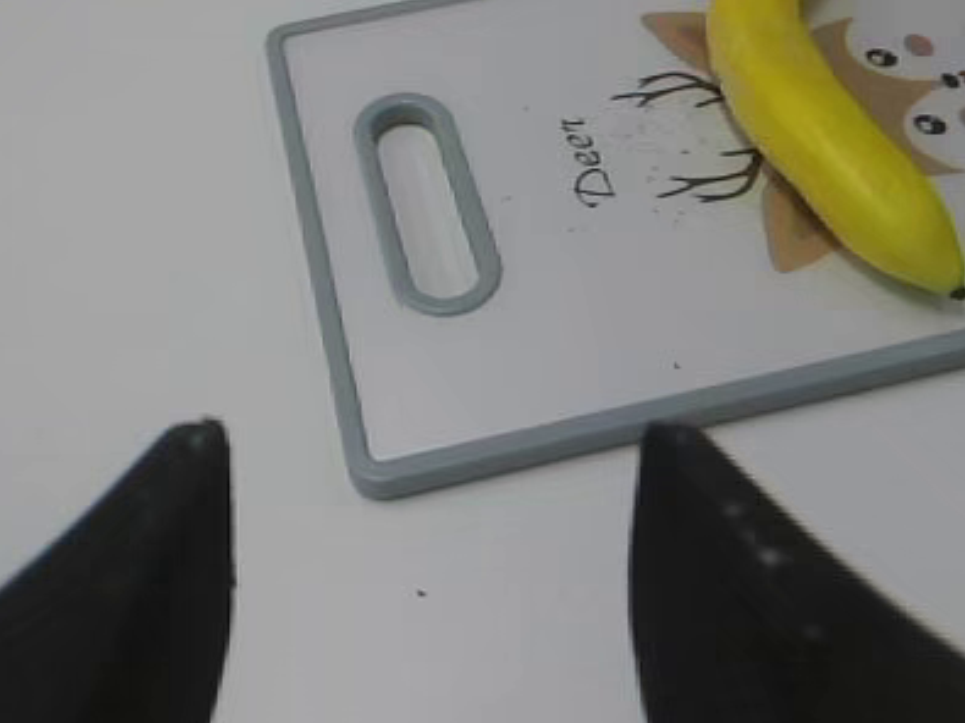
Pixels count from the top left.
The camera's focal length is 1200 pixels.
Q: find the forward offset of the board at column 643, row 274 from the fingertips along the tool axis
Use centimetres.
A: 28.0
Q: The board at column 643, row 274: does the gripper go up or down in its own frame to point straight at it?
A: down
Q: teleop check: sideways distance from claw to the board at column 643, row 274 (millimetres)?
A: 78 to the right
